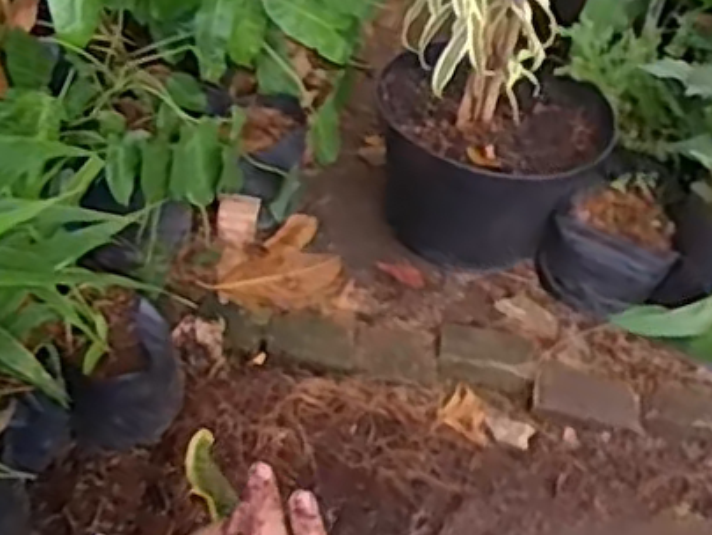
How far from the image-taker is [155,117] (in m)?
1.048

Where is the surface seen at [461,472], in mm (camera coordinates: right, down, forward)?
(107, 216, 1110)

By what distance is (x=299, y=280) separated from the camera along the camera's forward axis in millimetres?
1206

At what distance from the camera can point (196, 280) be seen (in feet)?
3.798

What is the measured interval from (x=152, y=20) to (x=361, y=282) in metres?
0.410

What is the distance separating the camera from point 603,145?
118.0 centimetres

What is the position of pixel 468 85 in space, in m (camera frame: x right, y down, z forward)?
(0.126, -0.211, 1.156)

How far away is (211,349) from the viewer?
111.7 cm

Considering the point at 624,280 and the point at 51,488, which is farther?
the point at 624,280

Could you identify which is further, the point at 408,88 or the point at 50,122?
the point at 408,88

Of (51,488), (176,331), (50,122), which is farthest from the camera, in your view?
(176,331)

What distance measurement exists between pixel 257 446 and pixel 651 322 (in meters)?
0.417

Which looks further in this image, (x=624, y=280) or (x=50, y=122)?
(x=624, y=280)

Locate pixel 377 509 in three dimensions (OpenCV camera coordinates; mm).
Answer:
(16, 245, 1055)

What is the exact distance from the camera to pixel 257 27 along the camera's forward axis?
117.9 centimetres

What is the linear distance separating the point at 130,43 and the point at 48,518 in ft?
1.844

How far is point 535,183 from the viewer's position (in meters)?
1.175

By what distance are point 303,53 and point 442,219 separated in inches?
15.97

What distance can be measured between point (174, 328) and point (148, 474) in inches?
6.46

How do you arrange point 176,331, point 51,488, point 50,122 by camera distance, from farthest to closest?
point 176,331 → point 51,488 → point 50,122

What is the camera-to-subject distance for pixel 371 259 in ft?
4.116

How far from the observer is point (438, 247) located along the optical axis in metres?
1.262

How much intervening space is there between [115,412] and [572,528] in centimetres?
48.8
